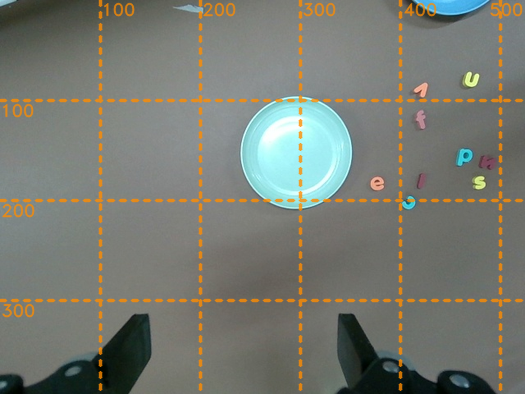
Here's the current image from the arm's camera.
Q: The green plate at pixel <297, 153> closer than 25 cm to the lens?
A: no
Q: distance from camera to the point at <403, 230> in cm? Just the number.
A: 60.7
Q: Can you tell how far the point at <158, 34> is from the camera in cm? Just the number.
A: 56.1
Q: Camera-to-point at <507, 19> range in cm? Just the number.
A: 55.6
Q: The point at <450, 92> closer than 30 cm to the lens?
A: no
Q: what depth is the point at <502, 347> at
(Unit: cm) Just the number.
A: 63.8
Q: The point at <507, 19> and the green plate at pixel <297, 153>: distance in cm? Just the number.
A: 43.5
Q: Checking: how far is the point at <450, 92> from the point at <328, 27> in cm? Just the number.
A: 24.9
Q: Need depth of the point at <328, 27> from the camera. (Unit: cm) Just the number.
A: 55.9
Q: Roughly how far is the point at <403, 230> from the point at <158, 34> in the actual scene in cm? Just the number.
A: 57.8
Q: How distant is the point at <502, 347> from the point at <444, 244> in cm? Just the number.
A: 25.2
